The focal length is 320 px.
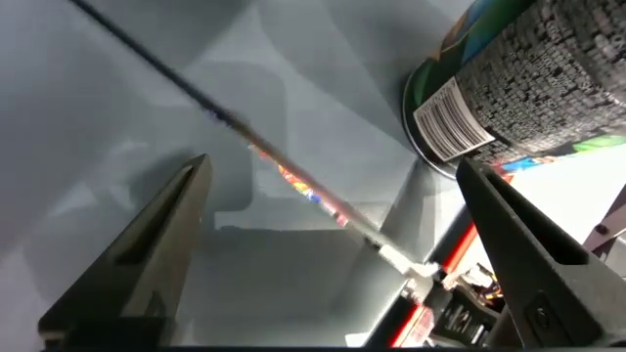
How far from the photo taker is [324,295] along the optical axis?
136 mm

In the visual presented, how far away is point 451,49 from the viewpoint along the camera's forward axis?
116 millimetres

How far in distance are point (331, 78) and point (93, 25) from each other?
0.115 metres

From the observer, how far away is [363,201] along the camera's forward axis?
14.4cm

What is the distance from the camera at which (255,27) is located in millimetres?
156

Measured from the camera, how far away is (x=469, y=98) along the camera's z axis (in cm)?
10.9

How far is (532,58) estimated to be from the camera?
3.31 inches

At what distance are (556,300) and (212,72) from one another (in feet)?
0.497

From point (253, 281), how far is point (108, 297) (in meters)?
0.072

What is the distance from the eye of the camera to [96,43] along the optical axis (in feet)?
0.487

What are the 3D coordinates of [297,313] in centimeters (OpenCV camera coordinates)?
(-0.6, 5.4, 13.4)

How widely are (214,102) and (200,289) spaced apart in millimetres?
83

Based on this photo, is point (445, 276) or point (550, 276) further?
point (445, 276)

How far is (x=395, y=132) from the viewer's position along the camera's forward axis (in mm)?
151

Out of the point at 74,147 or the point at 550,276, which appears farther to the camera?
the point at 74,147

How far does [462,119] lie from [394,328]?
3.58 inches

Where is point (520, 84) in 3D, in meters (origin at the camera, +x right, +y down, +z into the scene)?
(0.059, -0.028, 0.091)

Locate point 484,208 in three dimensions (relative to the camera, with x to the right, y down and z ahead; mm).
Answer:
(58, 9, 108)

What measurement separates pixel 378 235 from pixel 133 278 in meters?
0.098

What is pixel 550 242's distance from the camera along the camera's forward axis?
0.289 feet

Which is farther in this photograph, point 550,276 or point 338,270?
point 338,270
